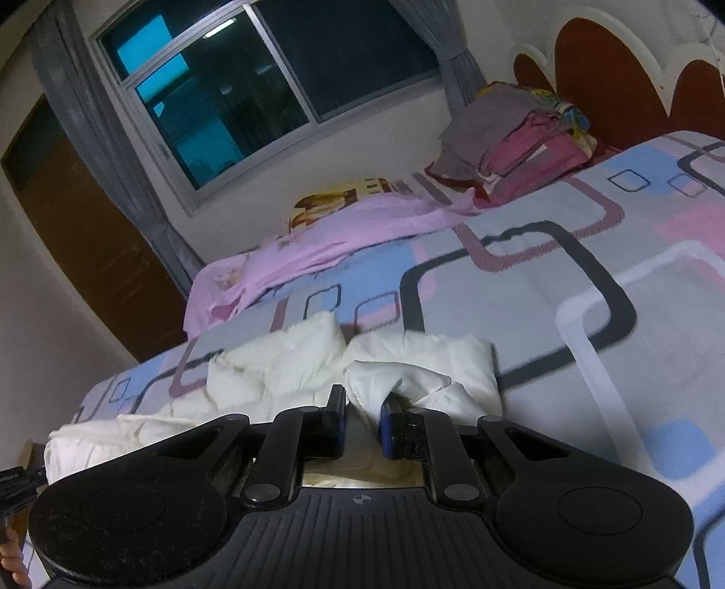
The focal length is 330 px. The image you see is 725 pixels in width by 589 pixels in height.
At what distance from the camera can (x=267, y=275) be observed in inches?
29.68

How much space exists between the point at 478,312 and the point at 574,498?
336 millimetres

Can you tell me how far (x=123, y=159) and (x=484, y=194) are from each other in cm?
182.0

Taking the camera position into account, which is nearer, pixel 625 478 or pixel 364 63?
pixel 625 478

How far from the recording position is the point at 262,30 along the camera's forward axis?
4.128 feet

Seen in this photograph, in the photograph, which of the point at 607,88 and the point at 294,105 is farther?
the point at 294,105

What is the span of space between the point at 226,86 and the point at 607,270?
6.261 feet

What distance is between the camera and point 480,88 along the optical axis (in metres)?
1.41

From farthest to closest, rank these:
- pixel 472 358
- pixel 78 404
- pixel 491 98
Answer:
pixel 78 404 → pixel 491 98 → pixel 472 358

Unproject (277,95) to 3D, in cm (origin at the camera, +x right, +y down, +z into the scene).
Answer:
(-43.9, -115.1, 150.0)

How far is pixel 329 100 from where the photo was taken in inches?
60.50

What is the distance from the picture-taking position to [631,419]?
0.20 meters

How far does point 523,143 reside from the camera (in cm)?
101.8

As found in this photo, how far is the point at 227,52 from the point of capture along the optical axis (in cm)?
131.4

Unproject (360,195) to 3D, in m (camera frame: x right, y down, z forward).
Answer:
(0.003, -0.496, 1.386)

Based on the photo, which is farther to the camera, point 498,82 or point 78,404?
point 78,404

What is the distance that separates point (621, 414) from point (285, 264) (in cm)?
68.7

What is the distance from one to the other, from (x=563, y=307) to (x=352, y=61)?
173.2 cm

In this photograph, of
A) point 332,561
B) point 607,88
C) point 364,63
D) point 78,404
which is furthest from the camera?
point 78,404

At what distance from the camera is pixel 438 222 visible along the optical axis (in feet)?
2.21

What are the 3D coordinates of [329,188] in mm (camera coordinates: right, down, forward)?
(-162, -656, 1710)

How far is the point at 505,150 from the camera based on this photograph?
41.47 inches

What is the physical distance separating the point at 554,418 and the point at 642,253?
24.5 centimetres
